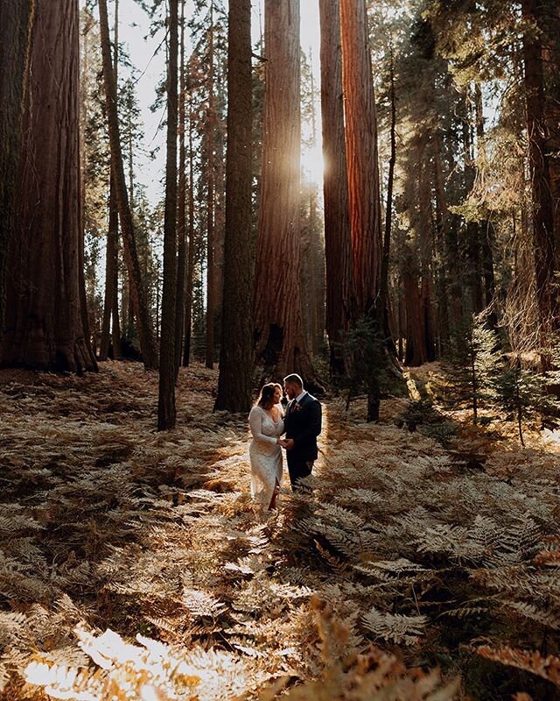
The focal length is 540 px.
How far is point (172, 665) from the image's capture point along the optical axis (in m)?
2.01

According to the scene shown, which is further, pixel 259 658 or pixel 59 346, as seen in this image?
pixel 59 346

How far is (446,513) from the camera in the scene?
3959mm

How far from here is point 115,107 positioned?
1462cm

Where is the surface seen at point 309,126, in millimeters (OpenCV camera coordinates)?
(2252, -17176, 41344)

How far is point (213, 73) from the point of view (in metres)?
19.8

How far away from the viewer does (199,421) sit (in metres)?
8.95

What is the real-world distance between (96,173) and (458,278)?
15.8 m

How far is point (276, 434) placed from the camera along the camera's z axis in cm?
544

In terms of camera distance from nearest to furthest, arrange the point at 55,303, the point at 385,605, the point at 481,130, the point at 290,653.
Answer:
the point at 290,653
the point at 385,605
the point at 55,303
the point at 481,130

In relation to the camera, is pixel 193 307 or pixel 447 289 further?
pixel 193 307

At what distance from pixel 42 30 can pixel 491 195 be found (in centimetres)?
906

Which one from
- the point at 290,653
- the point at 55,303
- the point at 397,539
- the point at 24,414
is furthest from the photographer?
the point at 55,303

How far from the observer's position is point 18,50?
13.4ft

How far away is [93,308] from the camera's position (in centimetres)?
4072

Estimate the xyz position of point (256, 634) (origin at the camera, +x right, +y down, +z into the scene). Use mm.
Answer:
(-112, 1369, 2594)

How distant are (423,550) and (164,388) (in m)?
5.67

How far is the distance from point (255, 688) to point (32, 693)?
816 mm

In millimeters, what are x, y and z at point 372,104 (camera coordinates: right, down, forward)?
(2475, -6581, 14430)

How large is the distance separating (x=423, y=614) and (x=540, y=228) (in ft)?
26.1

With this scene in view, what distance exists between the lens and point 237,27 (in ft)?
29.3

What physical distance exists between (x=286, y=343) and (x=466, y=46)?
6.56 m

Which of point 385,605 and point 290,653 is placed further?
point 385,605
